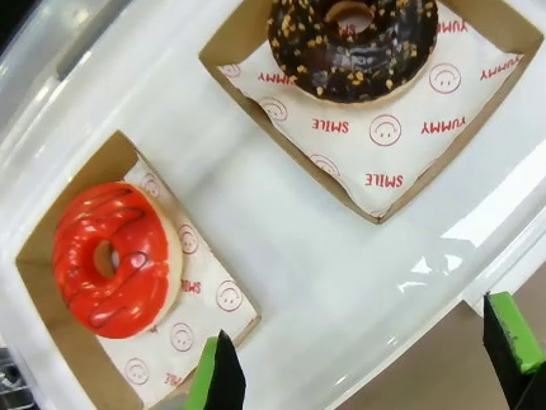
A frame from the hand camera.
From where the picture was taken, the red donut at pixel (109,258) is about 10.9 inches away.
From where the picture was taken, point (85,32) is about 12.0 inches away.
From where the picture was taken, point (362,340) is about 9.5 inches away.
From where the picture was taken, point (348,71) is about 8.7 inches away.
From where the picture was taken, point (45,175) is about 12.4 inches away.
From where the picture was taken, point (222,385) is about 4.9 inches away.
